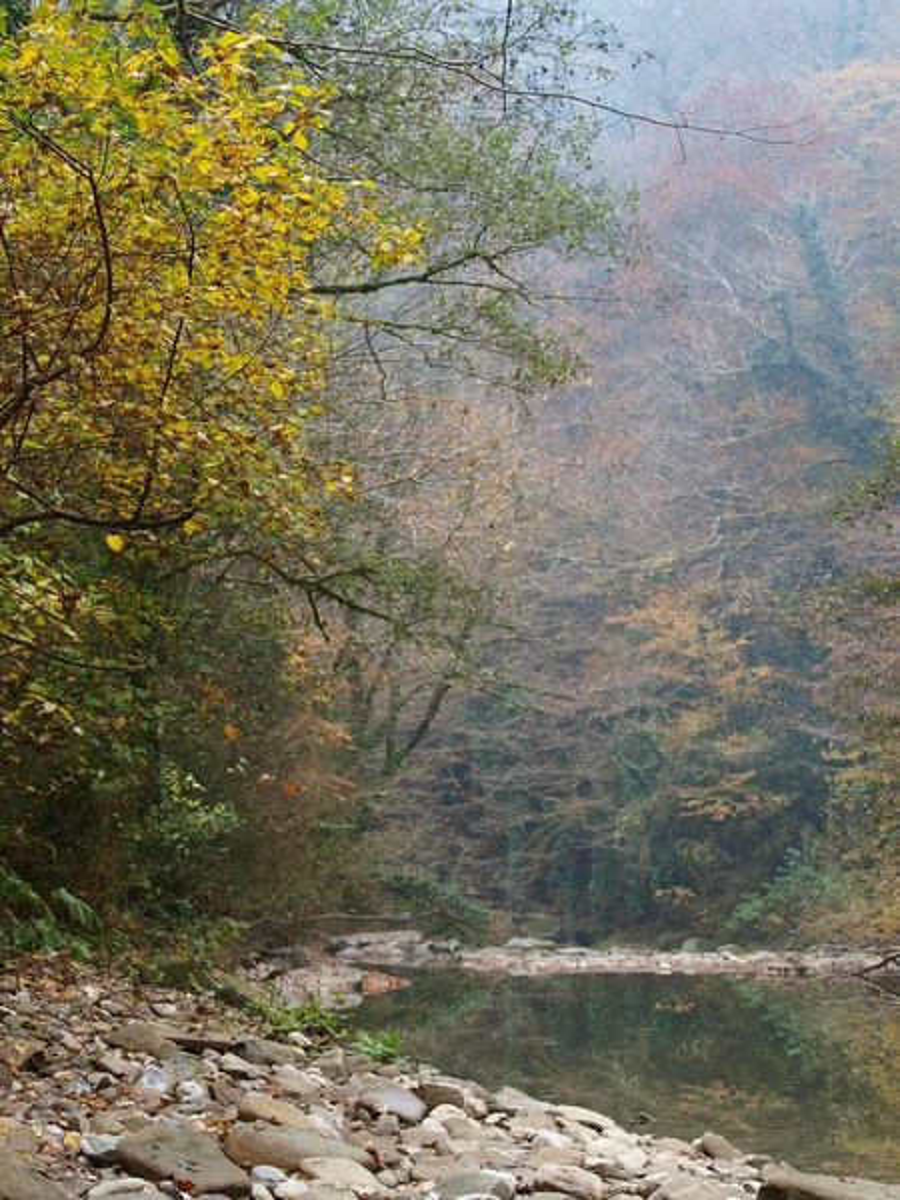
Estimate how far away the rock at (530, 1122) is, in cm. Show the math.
Opposite edges: (510, 1124), (554, 1121)
True size ≈ 23.6 cm
Size in pixels = √((554 − 510)² + (1124 − 1121)²) = 44 px
Focal length ≈ 1300 px
Depth = focal length × true size ÷ size in pixels = 1300 × 23.6 ÷ 44 = 697.3 cm
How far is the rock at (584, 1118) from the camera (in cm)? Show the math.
Opposite edges: (552, 1107), (618, 1127)
True size ≈ 39.1 cm
Size in pixels = √((618 − 552)² + (1127 − 1107)²) = 69 px
Depth = focal length × true size ÷ size in pixels = 1300 × 39.1 ÷ 69 = 736.7 cm
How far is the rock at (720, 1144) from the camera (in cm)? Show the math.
Opposite edges: (702, 1134), (734, 1158)
True size ≈ 21.7 cm
Size in pixels = √((734 − 702)² + (1158 − 1134)²) = 40 px
Depth = focal length × true size ÷ size in pixels = 1300 × 21.7 ÷ 40 = 705.2 cm
